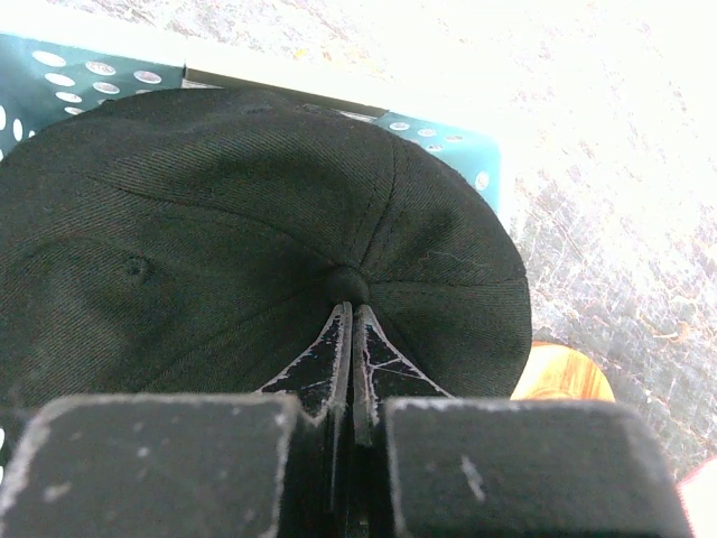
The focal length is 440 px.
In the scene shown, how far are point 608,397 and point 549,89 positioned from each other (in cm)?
23.5

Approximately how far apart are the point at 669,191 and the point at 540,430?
44.3 cm

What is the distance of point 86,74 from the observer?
0.151 m

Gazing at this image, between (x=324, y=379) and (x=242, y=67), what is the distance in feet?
0.391

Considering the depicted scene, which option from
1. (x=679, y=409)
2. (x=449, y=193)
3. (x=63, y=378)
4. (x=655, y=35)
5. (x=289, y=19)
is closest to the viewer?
(x=63, y=378)

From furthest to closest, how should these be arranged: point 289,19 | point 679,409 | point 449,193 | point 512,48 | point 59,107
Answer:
point 679,409
point 512,48
point 289,19
point 59,107
point 449,193

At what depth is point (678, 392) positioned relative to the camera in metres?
0.396

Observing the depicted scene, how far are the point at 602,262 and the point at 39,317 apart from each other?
1.203 ft

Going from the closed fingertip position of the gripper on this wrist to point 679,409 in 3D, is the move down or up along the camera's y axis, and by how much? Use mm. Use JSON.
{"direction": "down", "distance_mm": 111}

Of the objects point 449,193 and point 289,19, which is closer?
point 449,193

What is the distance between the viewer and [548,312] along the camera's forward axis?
12.91 inches

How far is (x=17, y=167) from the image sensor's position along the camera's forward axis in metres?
0.124

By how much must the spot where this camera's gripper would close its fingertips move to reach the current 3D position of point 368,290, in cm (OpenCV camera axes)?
(0.5, -1.0, 0.2)

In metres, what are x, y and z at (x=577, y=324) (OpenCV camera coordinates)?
(0.172, 0.042, 0.341)

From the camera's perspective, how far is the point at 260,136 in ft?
0.398

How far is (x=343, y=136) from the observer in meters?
0.133

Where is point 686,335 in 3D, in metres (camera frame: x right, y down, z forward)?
(0.301, 0.060, 0.398)

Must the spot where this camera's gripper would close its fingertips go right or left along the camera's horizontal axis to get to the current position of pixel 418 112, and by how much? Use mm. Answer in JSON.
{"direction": "right", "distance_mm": 27}

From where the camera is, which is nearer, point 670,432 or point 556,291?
point 556,291

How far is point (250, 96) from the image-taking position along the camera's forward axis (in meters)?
0.148

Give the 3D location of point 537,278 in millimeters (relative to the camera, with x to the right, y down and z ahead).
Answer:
(132, 6, 322)

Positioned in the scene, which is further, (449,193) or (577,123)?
(577,123)

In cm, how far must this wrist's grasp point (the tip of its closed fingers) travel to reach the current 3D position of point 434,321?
2.8

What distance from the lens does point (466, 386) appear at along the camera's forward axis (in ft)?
0.492

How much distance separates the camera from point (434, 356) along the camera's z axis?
152mm

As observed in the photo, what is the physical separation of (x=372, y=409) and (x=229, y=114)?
10.3 cm

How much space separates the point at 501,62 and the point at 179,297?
0.912ft
